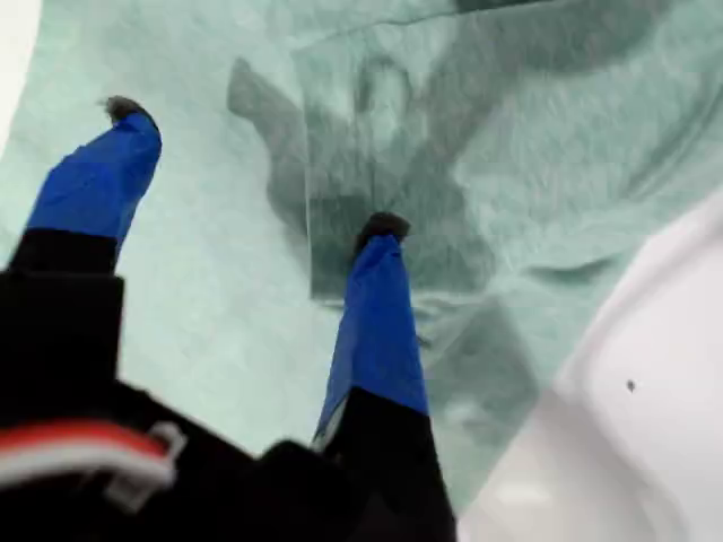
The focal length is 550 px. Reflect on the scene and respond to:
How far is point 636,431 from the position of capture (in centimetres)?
19.0

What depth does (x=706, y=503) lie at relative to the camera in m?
0.19

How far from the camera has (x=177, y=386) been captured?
27.4 centimetres

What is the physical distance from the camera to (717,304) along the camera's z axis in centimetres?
16.8
